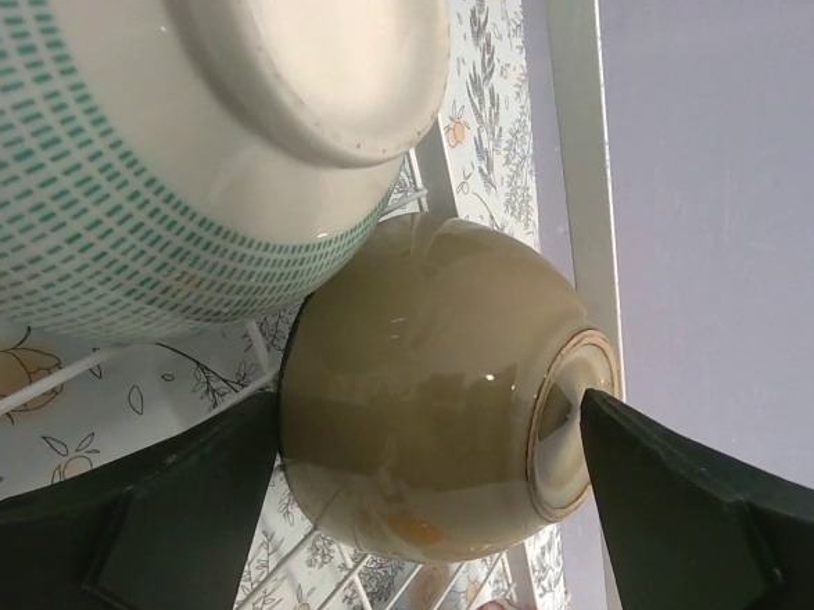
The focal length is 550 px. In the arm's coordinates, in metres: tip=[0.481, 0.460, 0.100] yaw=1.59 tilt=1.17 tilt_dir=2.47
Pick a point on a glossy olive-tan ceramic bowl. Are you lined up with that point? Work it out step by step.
Glossy olive-tan ceramic bowl: at (407, 341)
Where the gripper would land if lowered vertically: (428, 401)
Error right in the image ≈ -0.022 m
Error up in the image ≈ 0.019 m
Image right, in the arm's axes = (cos(yaw), sin(yaw)) = (cos(1.59), sin(1.59)) = (-0.019, 1.000)
Image up, in the arm's axes = (-sin(yaw), cos(yaw)) = (-1.000, -0.019)
Move = error right × image right + error up × image up = -0.022 × (-0.019, 1.000) + 0.019 × (-1.000, -0.019) = (-0.019, -0.022) m
Target = tip + move = (0.481, 0.460) + (-0.019, -0.022) = (0.462, 0.438) m
Distance to move = √((-0.019)² + (-0.022)²) = 0.029 m
Lined up (within 0.02 m)? 0.029 ≥ 0.02, so no
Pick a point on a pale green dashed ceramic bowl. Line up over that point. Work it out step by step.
Pale green dashed ceramic bowl: at (157, 175)
Where the gripper would land if lowered vertically: (428, 401)
Error right in the image ≈ -0.079 m
Error up in the image ≈ 0.047 m
Image right, in the arm's axes = (cos(yaw), sin(yaw)) = (cos(1.59), sin(1.59)) = (-0.019, 1.000)
Image up, in the arm's axes = (-sin(yaw), cos(yaw)) = (-1.000, -0.019)
Move = error right × image right + error up × image up = -0.079 × (-0.019, 1.000) + 0.047 × (-1.000, -0.019) = (-0.045, -0.080) m
Target = tip + move = (0.481, 0.460) + (-0.045, -0.080) = (0.436, 0.380) m
Distance to move = √((-0.045)² + (-0.080)²) = 0.092 m
Lined up to begin with (within 0.02 m)? 0.092 ≥ 0.02, so no
